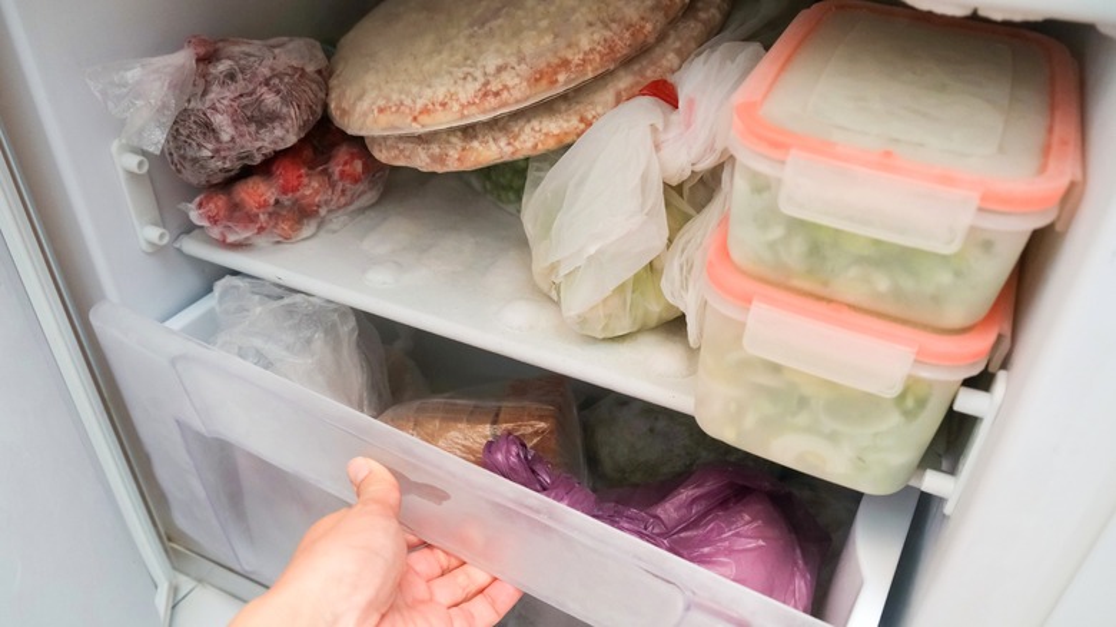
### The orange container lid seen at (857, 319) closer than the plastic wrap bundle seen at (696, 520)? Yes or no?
Yes

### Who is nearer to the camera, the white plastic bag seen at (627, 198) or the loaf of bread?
The white plastic bag

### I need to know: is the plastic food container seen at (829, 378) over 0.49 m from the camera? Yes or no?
Yes

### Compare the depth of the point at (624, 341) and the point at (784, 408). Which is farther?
The point at (624, 341)

